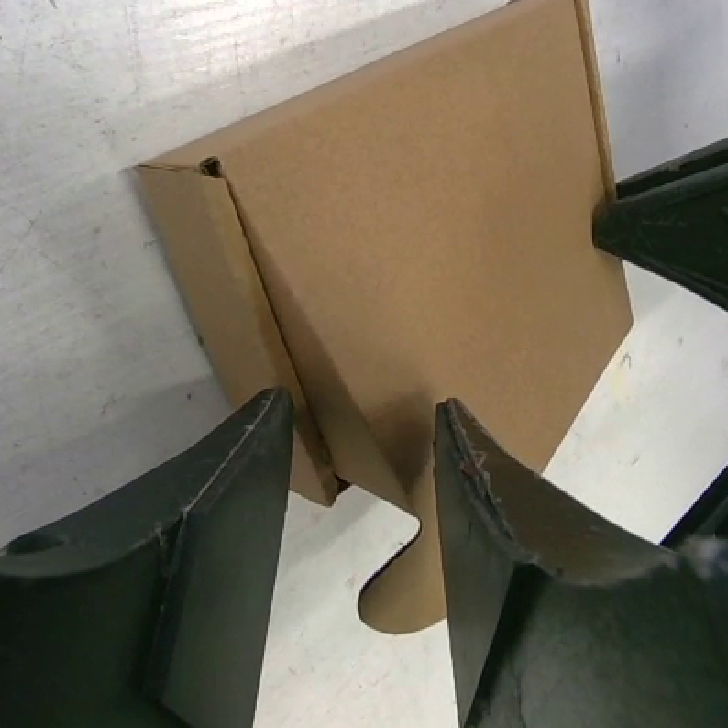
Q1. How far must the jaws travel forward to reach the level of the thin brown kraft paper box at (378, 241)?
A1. 2.6 cm

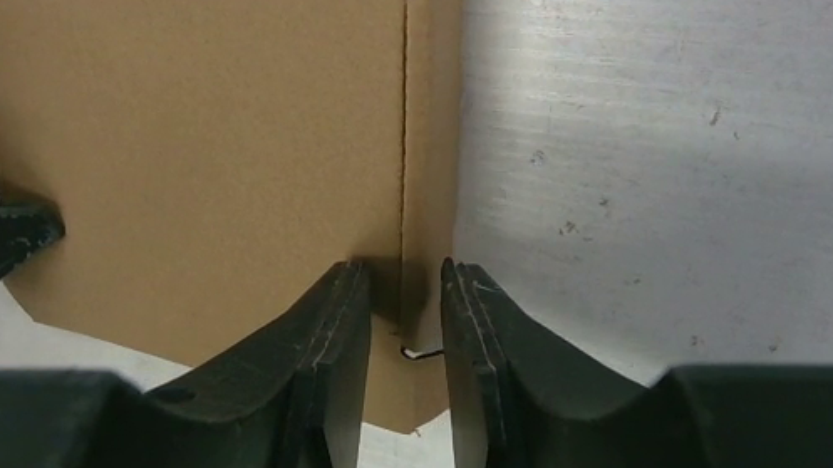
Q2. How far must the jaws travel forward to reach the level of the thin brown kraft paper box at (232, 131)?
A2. 1.9 cm

